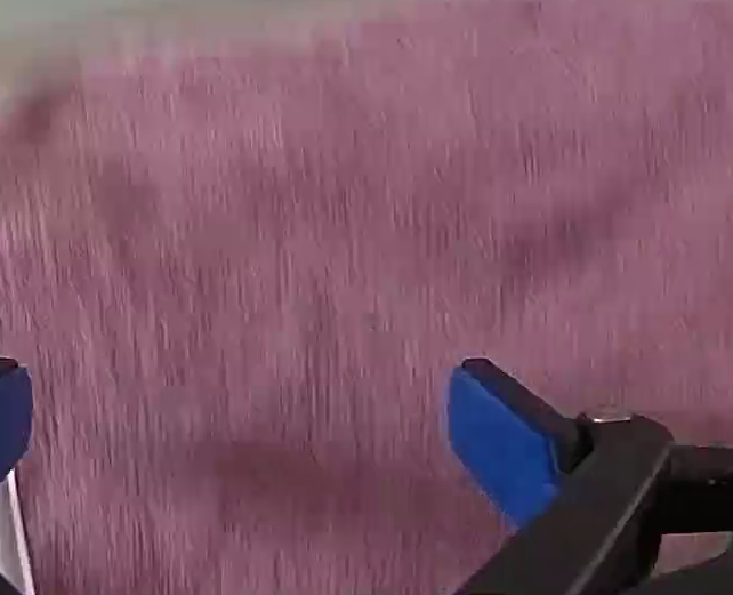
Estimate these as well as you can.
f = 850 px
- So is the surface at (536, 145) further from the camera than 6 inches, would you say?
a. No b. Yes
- b
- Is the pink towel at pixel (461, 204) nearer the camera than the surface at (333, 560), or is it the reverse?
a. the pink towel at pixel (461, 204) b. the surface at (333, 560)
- b
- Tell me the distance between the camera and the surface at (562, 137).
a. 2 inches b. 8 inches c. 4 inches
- b
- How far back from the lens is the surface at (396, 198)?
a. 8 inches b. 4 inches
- a
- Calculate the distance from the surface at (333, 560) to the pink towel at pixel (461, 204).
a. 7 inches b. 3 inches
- b
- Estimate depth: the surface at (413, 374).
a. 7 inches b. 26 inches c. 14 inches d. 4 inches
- a
